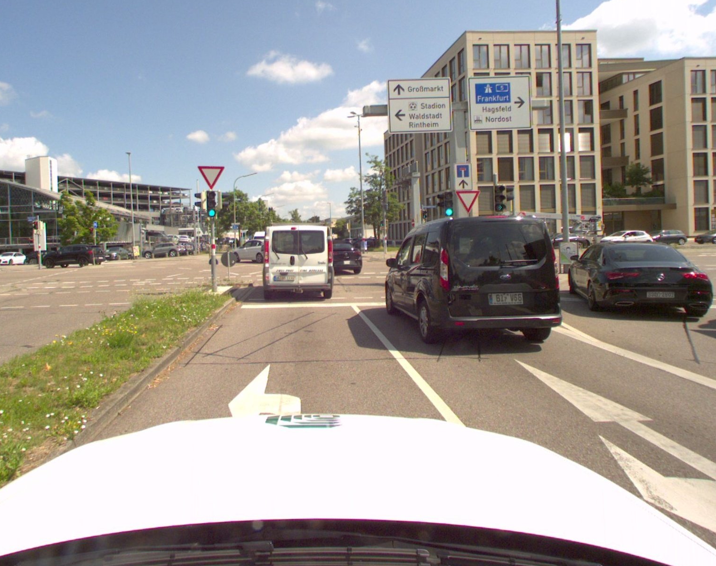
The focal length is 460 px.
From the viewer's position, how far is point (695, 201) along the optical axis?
64310mm

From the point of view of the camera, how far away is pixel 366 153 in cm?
5681

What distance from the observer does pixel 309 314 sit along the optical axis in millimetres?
9443

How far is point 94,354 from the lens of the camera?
5101 mm

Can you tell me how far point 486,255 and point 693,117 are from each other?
7254cm

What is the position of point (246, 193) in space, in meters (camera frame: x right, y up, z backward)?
(-14.05, 10.88, -54.41)

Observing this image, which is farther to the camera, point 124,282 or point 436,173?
point 436,173

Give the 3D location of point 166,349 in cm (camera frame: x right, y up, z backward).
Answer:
(-254, -87, -579)

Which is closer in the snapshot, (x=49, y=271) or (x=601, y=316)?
(x=601, y=316)

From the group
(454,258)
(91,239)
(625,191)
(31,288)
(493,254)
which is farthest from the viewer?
(625,191)

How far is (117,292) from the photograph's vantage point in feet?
47.3

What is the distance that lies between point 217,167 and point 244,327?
23.5 feet

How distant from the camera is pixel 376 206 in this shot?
188 feet

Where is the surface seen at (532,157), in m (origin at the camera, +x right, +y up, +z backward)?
(21.36, 15.66, -59.87)

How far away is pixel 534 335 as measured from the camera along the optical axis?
7.11 m

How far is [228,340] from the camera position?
6.96 meters

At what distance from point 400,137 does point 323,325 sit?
29.3 ft

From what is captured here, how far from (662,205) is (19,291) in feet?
239

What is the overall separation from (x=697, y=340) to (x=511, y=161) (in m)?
55.8

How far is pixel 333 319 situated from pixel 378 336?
1.70 meters

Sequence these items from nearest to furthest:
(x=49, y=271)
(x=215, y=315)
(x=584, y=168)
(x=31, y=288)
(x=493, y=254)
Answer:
(x=493, y=254), (x=215, y=315), (x=31, y=288), (x=49, y=271), (x=584, y=168)

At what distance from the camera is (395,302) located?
9.13 meters

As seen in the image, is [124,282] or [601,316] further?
[124,282]
